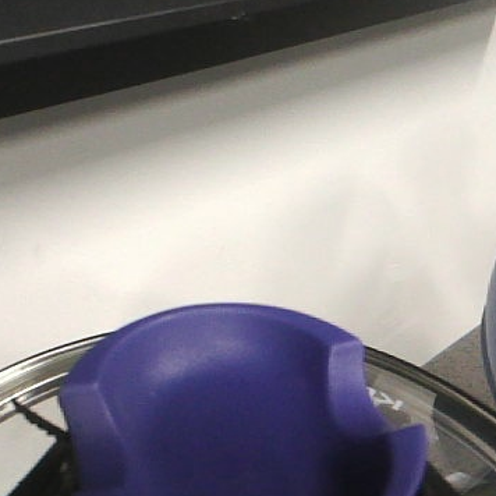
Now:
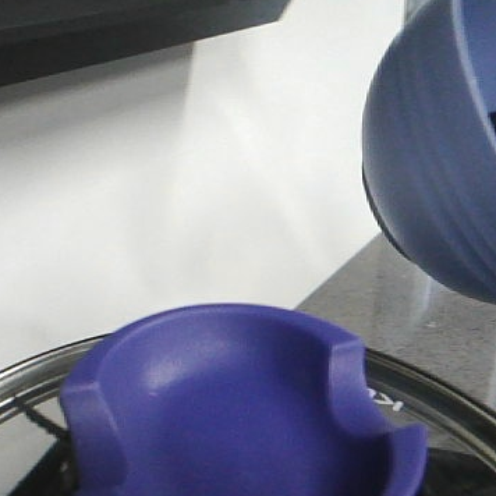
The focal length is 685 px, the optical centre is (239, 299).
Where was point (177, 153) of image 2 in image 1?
[472, 103]
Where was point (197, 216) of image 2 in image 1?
[478, 168]
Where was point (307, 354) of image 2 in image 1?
moved
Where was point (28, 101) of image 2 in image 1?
[365, 45]
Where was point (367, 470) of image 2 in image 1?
on the gripper
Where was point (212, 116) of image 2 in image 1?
out of view
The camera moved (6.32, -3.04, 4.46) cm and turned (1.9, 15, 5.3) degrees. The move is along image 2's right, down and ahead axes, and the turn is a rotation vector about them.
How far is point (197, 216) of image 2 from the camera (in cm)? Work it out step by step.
Same point in image 1: (478, 168)
Lens distortion: small
Without the rotation = (478, 168) rotated by (-1.9, -15, -5.3) degrees = (278, 185)
Shift in x = 278 - 197 = 81 px
Pixels from centre = 278 - 239 = 39 px
Depth = (focal length × move right - pixels from centre × move ahead) / shift = (685 × 6.32 - 39 × 4.46) / 81 = (4329.2 - 173.94) / 81 = 4155.26 / 81 = 51.3 cm
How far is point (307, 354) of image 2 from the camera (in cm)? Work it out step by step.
Same point in image 1: it moved, so can't triangulate
Estimated depth ≈ 12.0 cm
